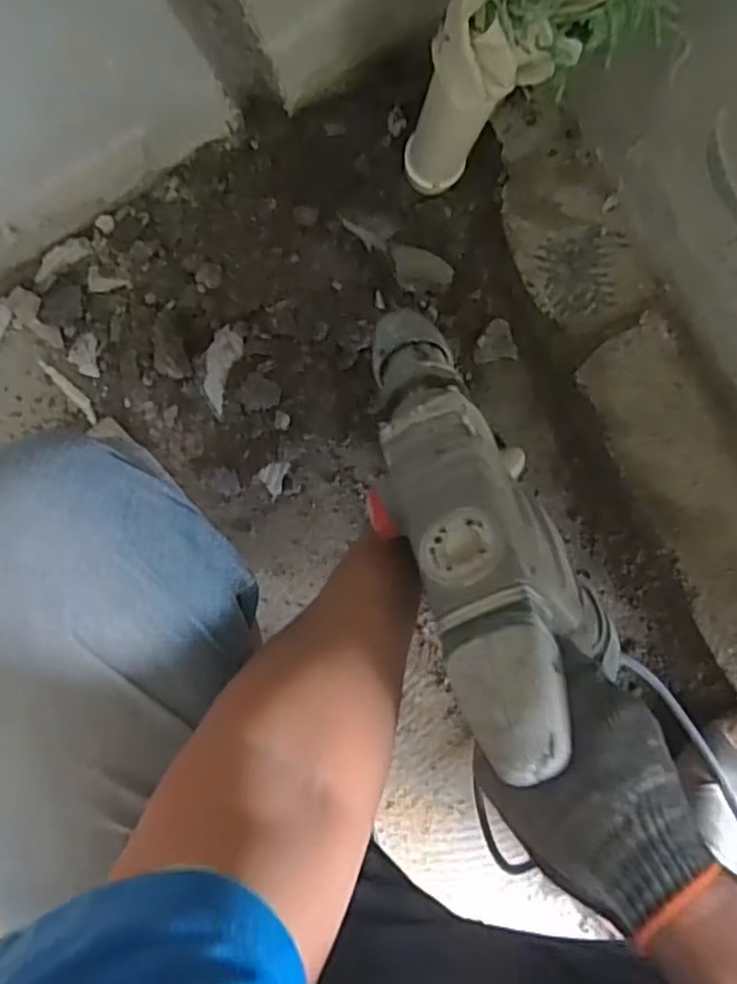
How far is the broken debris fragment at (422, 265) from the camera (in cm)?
66.7
